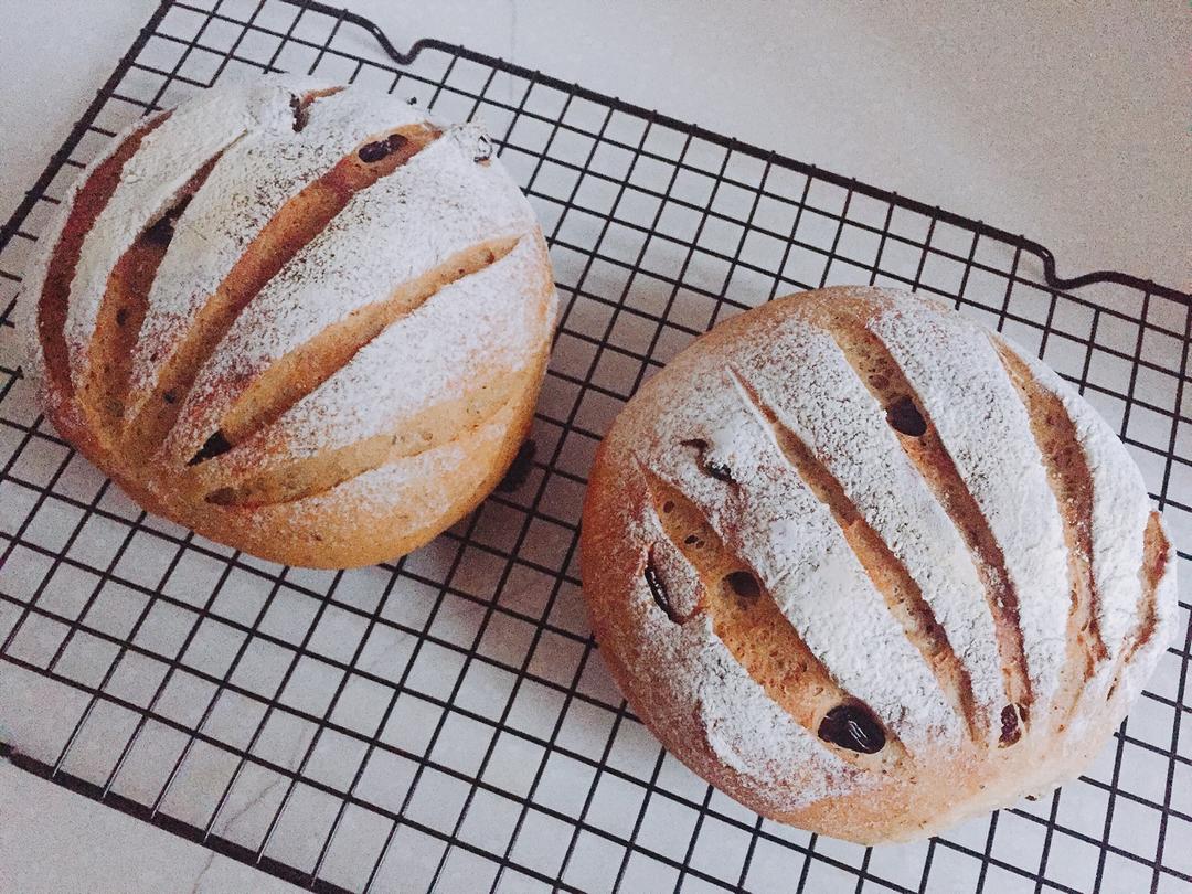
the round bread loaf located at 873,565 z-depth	14.6 inches
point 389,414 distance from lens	15.1 inches
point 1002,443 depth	14.9 inches
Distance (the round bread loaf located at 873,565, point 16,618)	10.3 inches
